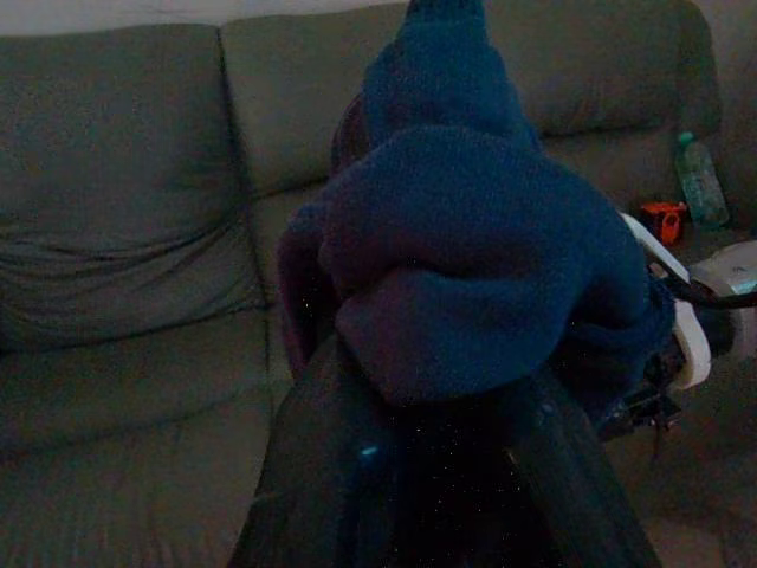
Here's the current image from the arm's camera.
- Before grasping, the arm should get the bottle at (698, 178) into the image centre. Should the camera yaw right or left?
- Right
- Does the left side of the frame lie nearer to the bottle at (698, 178) than the right side does?
- No
